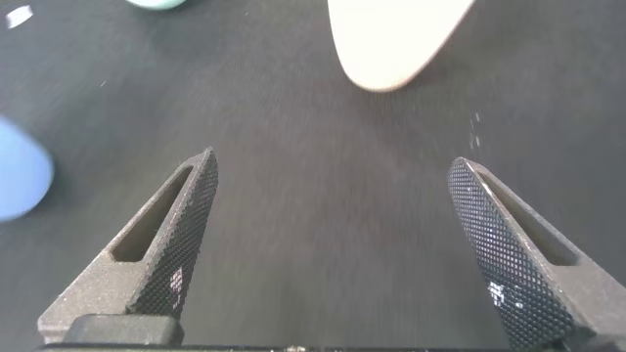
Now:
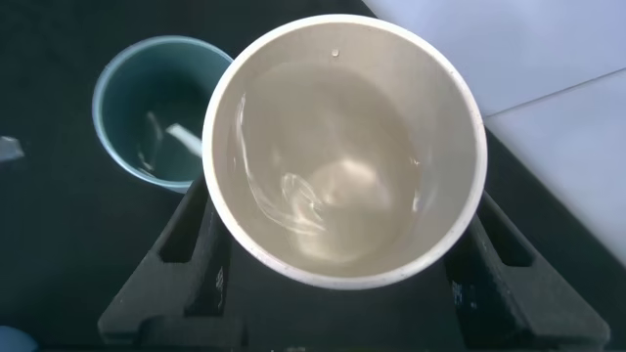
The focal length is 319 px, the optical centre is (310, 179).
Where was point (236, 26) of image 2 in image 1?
out of view
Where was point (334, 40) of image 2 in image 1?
out of view
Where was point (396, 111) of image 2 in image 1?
out of view
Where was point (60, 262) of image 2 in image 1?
[55, 89]
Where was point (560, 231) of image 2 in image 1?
out of view
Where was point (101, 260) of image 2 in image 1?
[87, 83]
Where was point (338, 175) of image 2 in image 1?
out of view
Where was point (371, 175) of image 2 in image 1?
out of view
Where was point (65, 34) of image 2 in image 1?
out of view
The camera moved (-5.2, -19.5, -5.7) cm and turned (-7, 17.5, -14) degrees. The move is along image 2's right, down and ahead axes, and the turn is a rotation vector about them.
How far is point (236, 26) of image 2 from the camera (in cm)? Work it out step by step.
In image 1: out of view, so can't triangulate
Depth: about 26.7 cm
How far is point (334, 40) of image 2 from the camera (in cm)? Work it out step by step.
In image 1: out of view, so can't triangulate
Depth: about 9.4 cm
